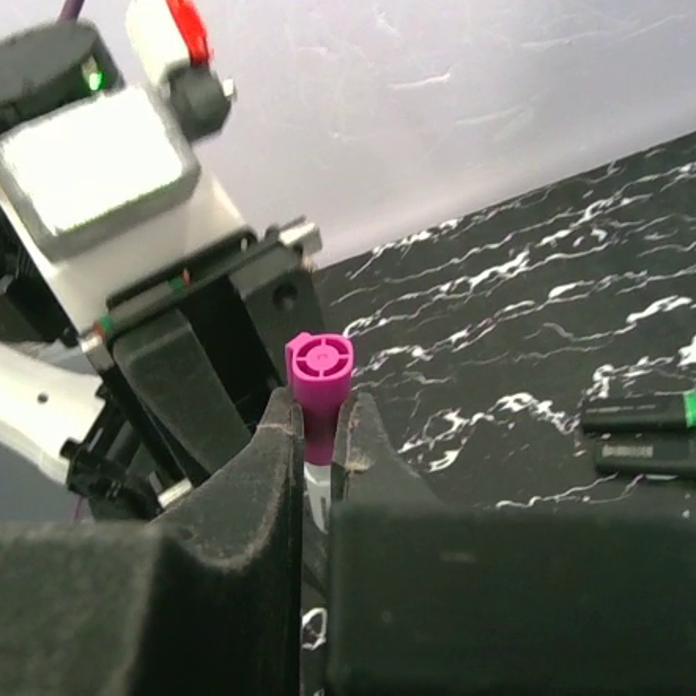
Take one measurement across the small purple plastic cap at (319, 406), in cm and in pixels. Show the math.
Physical span ~ 2.4 cm
Opposite edges: (319, 334), (319, 463)
Span in the image = 463 - 334 = 129 px
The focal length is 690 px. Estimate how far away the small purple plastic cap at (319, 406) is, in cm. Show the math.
Depth = focal length * physical span / span in the image = 690 * 2.4 / 129 = 12.8 cm
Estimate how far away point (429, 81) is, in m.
0.650
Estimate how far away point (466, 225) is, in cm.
70.9
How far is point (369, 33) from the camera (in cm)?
61.0
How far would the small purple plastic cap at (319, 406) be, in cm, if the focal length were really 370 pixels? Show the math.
Depth = focal length * physical span / span in the image = 370 * 2.4 / 129 = 6.9 cm
